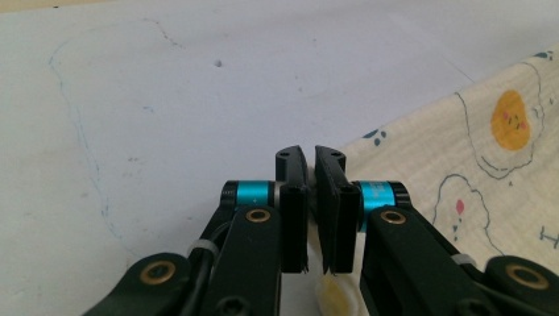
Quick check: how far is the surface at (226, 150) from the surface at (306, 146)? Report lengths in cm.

Roughly 4.7 centimetres in a straight line.

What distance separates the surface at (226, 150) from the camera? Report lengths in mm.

I'd estimate 159 millimetres.

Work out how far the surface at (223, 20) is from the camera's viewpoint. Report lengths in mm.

Maybe 228 millimetres.

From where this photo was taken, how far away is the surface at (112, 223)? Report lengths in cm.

Its depth is about 12.7 centimetres.

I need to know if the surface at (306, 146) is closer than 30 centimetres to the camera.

yes

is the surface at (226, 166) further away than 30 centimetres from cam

no

